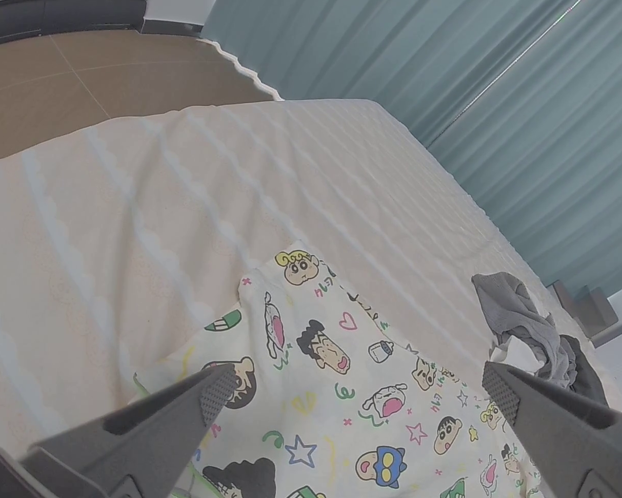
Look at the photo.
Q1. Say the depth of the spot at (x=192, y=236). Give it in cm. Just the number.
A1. 25.1

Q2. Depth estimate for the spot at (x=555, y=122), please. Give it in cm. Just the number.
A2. 87.9

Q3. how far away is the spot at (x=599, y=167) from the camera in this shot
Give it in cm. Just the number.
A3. 84.3

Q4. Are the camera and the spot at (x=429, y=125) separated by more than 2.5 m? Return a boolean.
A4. false

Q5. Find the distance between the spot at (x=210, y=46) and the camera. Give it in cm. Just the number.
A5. 154.2

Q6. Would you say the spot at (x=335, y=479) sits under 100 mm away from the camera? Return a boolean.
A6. false

